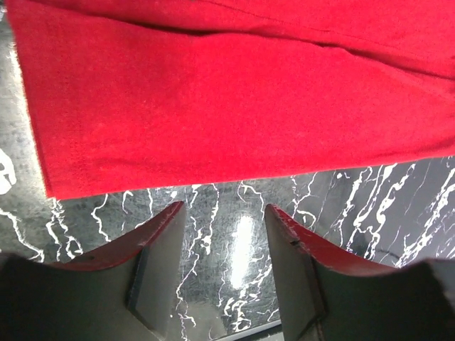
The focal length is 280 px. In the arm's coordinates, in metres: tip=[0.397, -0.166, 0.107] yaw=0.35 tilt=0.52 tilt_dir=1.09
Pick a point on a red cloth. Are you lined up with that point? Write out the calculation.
Red cloth: at (234, 99)
Going straight down, the gripper lands at: (181, 142)
Error right in the image ≈ 0.045 m
Error up in the image ≈ 0.031 m
Image right, in the arm's axes = (cos(yaw), sin(yaw)) = (cos(0.35), sin(0.35)) = (0.939, 0.343)
Image up, in the arm's axes = (-sin(yaw), cos(yaw)) = (-0.343, 0.939)
Move = error right · image right + error up · image up = 0.045 · (0.939, 0.343) + 0.031 · (-0.343, 0.939) = (0.032, 0.045) m
Goal = tip + move = (0.397, -0.166) + (0.032, 0.045) = (0.429, -0.121) m
Distance to move = √(0.032² + 0.045²) = 0.055 m
Lined up (within 0.02 m)? 0.055 ≥ 0.02, so no
